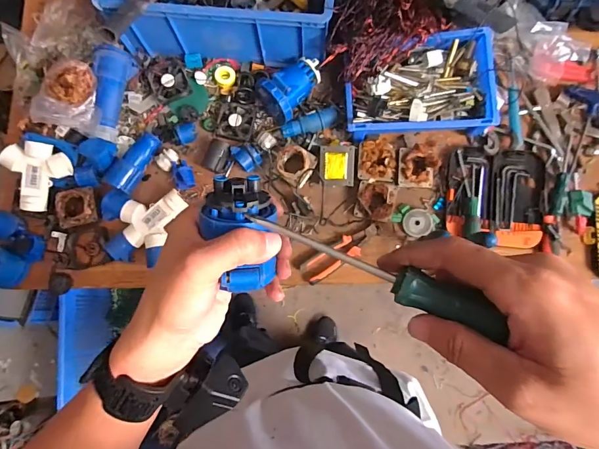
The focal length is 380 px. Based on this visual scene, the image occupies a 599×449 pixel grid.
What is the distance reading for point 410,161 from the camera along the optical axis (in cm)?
82.3

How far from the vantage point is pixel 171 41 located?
898 millimetres

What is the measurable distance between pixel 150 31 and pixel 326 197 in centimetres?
56.2

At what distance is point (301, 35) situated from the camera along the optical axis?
795 mm

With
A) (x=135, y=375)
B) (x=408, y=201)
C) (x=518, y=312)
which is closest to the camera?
(x=518, y=312)

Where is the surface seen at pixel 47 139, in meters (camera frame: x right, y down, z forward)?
(-0.558, -0.188, 0.845)

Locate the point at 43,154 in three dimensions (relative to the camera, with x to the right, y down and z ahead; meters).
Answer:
(-0.546, -0.149, 0.811)

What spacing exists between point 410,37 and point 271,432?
2.553 feet

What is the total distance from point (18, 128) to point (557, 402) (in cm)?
110.6

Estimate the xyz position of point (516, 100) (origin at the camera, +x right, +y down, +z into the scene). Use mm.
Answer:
(482, -276, 847)

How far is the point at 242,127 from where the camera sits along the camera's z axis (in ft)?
2.89

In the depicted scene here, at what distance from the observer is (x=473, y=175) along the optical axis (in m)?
0.85

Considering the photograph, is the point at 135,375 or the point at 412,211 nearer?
the point at 135,375

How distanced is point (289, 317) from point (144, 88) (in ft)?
3.23

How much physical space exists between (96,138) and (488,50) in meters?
0.86

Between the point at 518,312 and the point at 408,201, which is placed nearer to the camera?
the point at 518,312

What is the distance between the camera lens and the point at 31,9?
0.98 meters

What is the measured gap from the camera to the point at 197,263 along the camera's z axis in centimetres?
21.8

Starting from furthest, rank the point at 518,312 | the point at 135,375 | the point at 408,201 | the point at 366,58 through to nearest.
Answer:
the point at 408,201, the point at 366,58, the point at 135,375, the point at 518,312

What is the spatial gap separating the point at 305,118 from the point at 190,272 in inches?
27.35

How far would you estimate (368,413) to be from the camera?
0.43 m

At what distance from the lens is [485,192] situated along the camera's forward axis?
2.800 feet

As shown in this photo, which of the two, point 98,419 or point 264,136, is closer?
point 98,419
